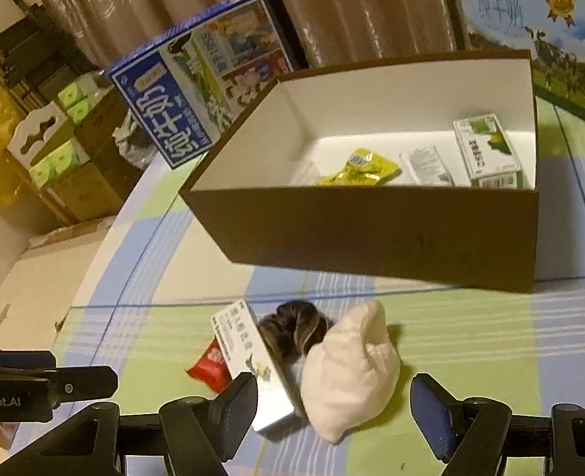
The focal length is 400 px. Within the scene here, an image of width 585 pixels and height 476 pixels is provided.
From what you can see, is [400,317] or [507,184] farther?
[507,184]

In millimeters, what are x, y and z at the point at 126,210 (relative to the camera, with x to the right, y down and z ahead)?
(-306, -55, 710)

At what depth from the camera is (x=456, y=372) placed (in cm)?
29.3

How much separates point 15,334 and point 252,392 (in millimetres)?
1475

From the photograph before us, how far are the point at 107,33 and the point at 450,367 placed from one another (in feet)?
6.658

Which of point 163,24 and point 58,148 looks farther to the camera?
point 163,24

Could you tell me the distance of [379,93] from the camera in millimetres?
500

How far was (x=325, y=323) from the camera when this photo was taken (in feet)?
1.210

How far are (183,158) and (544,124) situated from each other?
0.591 metres

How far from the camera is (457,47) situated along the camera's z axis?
1.292 metres

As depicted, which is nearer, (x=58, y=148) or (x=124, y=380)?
(x=124, y=380)

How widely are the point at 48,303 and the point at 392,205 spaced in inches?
50.91

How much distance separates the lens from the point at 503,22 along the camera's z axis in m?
0.461

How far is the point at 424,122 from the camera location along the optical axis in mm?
505

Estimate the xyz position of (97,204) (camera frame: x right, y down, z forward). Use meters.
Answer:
(-0.702, -0.136, 1.353)

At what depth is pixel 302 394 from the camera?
321mm

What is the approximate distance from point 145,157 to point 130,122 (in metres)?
0.133

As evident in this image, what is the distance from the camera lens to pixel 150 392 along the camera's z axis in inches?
15.96

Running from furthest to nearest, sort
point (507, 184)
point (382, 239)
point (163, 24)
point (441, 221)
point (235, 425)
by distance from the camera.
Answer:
point (163, 24) → point (507, 184) → point (382, 239) → point (441, 221) → point (235, 425)

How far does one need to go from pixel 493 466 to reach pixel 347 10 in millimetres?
1606

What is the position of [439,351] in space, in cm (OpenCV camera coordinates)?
(12.0, 9.2, 31.2)

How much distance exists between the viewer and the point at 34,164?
122.4 cm

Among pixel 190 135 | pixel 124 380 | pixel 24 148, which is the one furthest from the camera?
pixel 24 148
